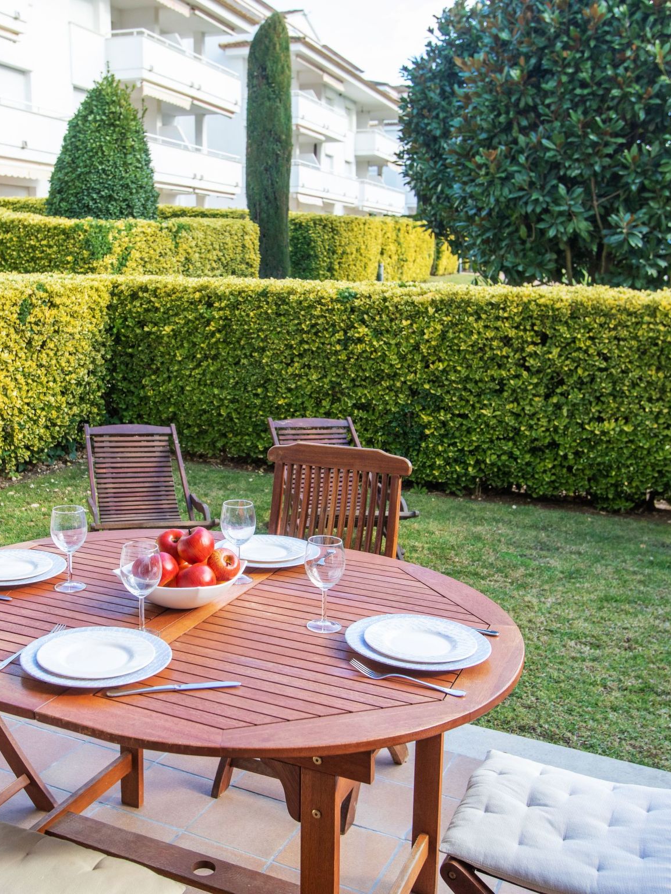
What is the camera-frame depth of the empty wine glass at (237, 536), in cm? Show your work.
Edge pixels: (237, 499), (237, 585)
Actual size across the line of sight: about 28.6 cm
Size in pixels = 585 - 499 = 86 px
Focal length: about 890 px
Depth = focal length * actual size / size in pixels = 890 * 28.6 / 86 = 296.0 cm
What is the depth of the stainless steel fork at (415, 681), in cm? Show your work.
Edge pixels: (350, 662), (464, 696)
Actual size across the line of sight: about 30.1 cm
Size in pixels = sqrt((464 - 350)^2 + (696 - 662)^2) = 119 px
Depth = focal length * actual size / size in pixels = 890 * 30.1 / 119 = 225.1 cm
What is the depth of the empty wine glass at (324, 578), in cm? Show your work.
Edge pixels: (325, 535), (325, 633)
Actual size across the line of sight: about 27.8 cm
Size in pixels = 633 - 535 = 98 px
Depth = focal length * actual size / size in pixels = 890 * 27.8 / 98 = 252.5 cm
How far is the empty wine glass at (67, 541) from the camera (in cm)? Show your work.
Edge pixels: (66, 505), (72, 592)
Actual size across the line of sight: about 28.0 cm
Size in pixels = sqrt((72 - 66)^2 + (592 - 505)^2) = 87 px
Depth = focal length * actual size / size in pixels = 890 * 28.0 / 87 = 286.4 cm
